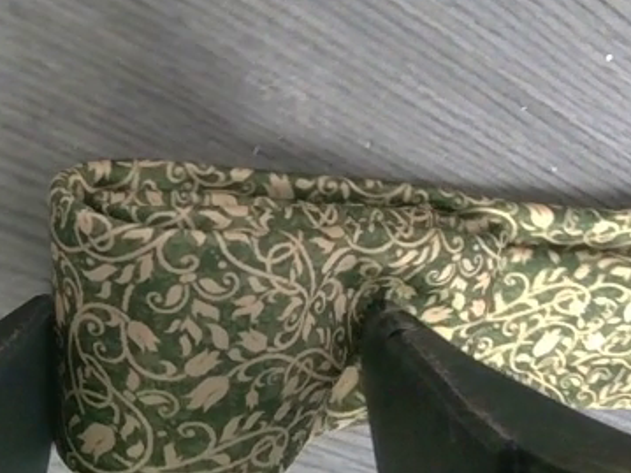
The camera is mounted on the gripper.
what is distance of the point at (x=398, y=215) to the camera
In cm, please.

about 15.6 centimetres

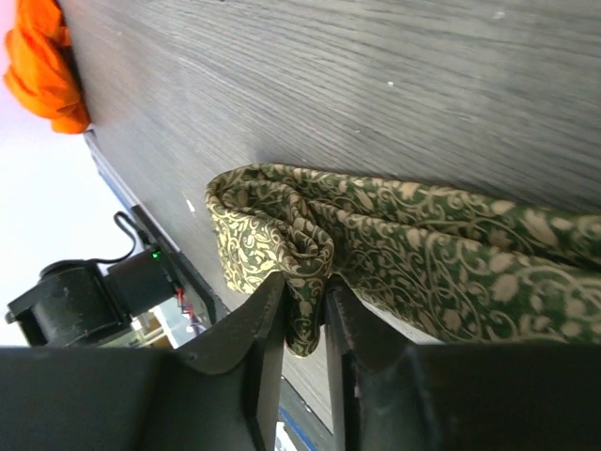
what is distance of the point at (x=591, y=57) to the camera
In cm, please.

about 6.7 centimetres

